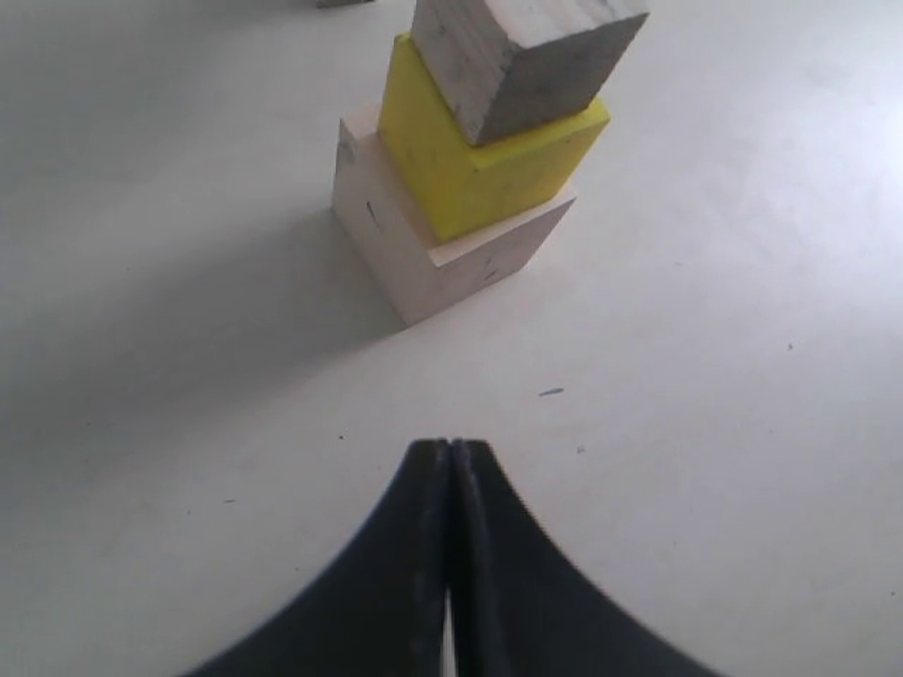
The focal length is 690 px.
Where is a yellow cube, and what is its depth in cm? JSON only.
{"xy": [466, 186], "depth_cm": 24.8}
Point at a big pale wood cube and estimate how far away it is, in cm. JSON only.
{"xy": [515, 66], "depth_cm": 20.3}
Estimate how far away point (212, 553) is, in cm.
30.2
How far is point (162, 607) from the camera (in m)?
0.291
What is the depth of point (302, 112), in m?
0.398
